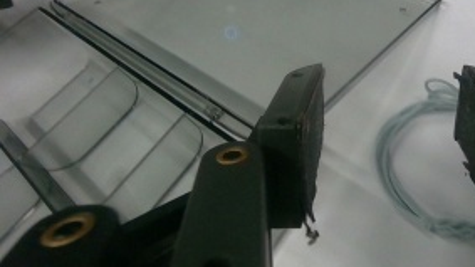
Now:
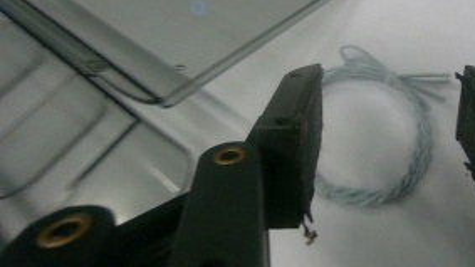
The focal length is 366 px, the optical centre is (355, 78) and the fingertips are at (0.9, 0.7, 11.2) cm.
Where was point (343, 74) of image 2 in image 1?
[429, 107]
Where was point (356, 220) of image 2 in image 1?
[461, 253]
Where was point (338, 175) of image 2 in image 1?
[437, 207]
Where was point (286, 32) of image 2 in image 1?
[373, 71]
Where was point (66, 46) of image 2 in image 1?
[182, 93]
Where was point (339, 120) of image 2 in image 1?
[432, 151]
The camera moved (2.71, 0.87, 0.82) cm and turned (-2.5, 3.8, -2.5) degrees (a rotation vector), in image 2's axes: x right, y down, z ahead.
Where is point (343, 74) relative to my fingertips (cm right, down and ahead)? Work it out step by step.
Match in image 1: (429, 107)
Lens distortion: small
With the camera's turn undone = (429, 107) rotated by (2.5, -3.8, 2.5) degrees = (403, 93)
Shift in x = 403 - 343 = 60 px
Pixels from centre = 403 - 355 = 48 px
Depth = (focal length * move right - pixels from centre * move ahead) / shift = (366 * 2.71 - 48 * 0.82) / 60 = (991.86 - 39.36) / 60 = 952.5 / 60 = 15.9 cm
Right of the camera = (x - centre x) * depth / focal length = (343 - 355) * 15.9 / 366 = -0.5 cm
Down from the camera = (y - centre y) * depth / focal length = (74 - 78) * 15.9 / 366 = -0.2 cm
From the fingertips = (right, down, depth) - fingertips = (-0.5, -0.2, 15.9) - (0.9, 0.7, 11.2) = (-1.4, -0.9, 4.7) cm
Between the fingers? no
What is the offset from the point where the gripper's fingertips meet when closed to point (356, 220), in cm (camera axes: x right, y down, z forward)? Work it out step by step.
Match in image 1: (461, 253)
Lens distortion: small
With the camera's turn undone = (461, 253) rotated by (2.5, -3.8, 2.5) degrees = (426, 235)
Shift in x = 426 - 356 = 70 px
Pixels from centre = 426 - 355 = 71 px
Depth = (focal length * move right - pixels from centre * move ahead) / shift = (366 * 2.71 - 71 * 0.82) / 70 = (991.86 - 58.22) / 70 = 933.64 / 70 = 13.3 cm
Right of the camera = (x - centre x) * depth / focal length = (356 - 355) * 13.3 / 366 = 0.0 cm
Down from the camera = (y - centre y) * depth / focal length = (220 - 78) * 13.3 / 366 = 5.2 cm
From the fingertips = (right, down, depth) - fingertips = (0.0, 5.2, 13.3) - (0.9, 0.7, 11.2) = (-0.9, 4.5, 2.1) cm
Between the fingers? no
